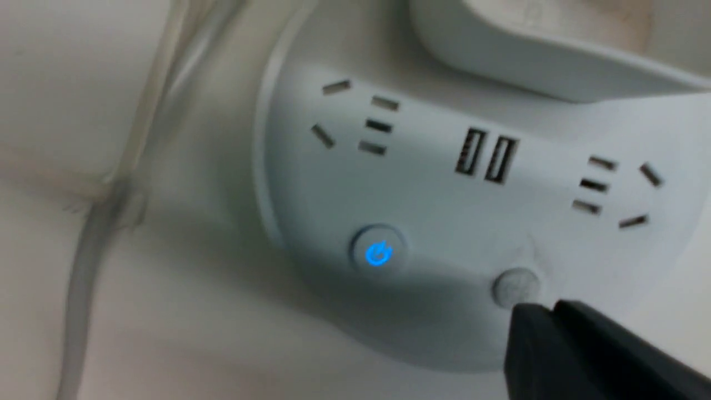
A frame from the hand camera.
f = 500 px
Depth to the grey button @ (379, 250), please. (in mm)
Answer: 160
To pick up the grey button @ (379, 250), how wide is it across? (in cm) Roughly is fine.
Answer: 2
